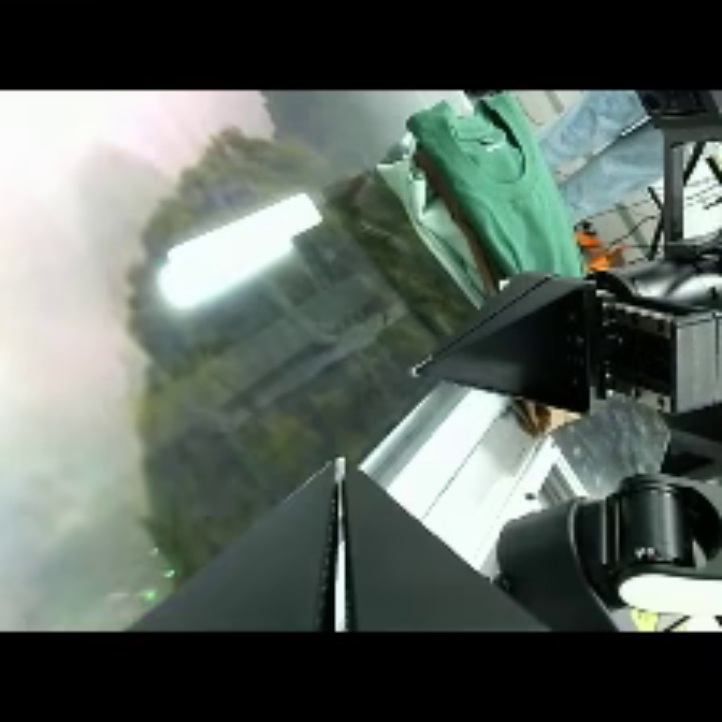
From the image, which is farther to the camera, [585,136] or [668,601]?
[585,136]

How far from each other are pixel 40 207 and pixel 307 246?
0.25 m

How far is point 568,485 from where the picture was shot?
79.4cm

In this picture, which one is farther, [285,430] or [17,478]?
[285,430]

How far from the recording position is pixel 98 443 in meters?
0.46

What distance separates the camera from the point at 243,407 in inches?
21.76

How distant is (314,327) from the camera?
0.64 meters

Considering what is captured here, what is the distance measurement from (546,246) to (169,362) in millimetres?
478

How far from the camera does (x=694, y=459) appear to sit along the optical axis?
149.2cm

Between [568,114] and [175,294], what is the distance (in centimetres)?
177.8

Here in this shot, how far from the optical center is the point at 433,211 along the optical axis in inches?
31.07

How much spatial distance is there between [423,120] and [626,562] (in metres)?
0.45

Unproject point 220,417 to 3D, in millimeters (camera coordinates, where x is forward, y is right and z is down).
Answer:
(534, -80, 30)

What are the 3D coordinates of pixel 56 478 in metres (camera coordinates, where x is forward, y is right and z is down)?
(0.432, -0.156, 0.059)

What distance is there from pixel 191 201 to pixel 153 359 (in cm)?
15.1

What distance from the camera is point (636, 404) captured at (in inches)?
41.15

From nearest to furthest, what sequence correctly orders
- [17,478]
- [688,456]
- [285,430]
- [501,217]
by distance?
[17,478] < [285,430] < [501,217] < [688,456]

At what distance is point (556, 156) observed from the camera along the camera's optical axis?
2.08 meters

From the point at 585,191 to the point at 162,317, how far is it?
177.8 centimetres

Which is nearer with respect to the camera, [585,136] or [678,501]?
[678,501]

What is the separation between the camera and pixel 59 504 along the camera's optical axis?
16.82 inches

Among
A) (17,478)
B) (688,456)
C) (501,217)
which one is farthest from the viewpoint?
(688,456)

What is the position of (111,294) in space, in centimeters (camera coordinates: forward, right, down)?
(51.0, -14.8, -5.2)
